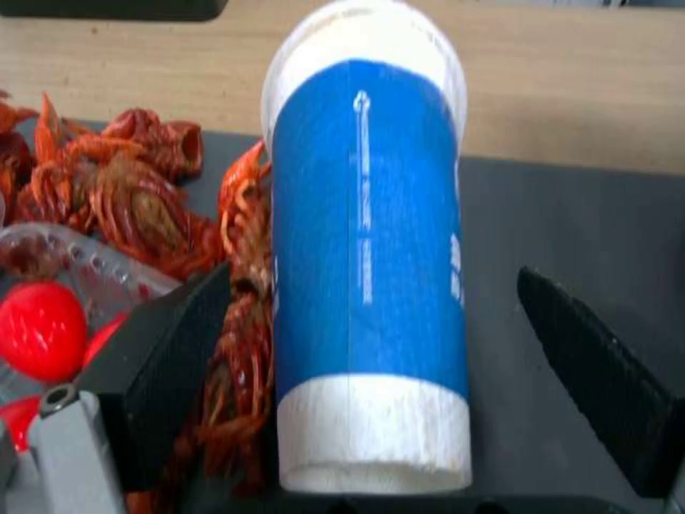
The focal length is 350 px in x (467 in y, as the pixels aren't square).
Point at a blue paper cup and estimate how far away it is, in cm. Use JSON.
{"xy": [367, 235], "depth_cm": 9.9}
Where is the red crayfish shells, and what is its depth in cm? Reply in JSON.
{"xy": [128, 193], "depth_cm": 16.4}
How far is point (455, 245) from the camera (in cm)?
10.9
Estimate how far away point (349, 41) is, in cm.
12.0
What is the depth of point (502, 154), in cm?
23.6
